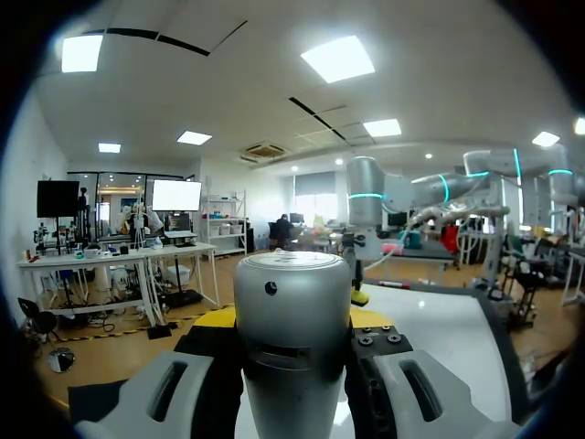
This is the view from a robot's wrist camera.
From where the camera sits, does the spot at (271, 348) lie nearer than the spot at (430, 243)? -> Yes
depth from camera for the spot at (269, 74)
(Unit: feet) -> 5.4 ft from the camera.
How far off is the spot at (364, 111) from whoever took this picture? (Unit: feet) -> Close to 7.9 ft.
Taking the spot at (307, 240) as the closer one, how much farther is the spot at (347, 129)? (Unit: feet) -> The gap is 2.2 ft.
What's the depth of the spot at (136, 244) in this frame? (Unit: feet) -> Close to 6.6 ft.
how far the spot at (271, 348) from the spot at (136, 244)
(Unit: feet) -> I get 9.8 ft.
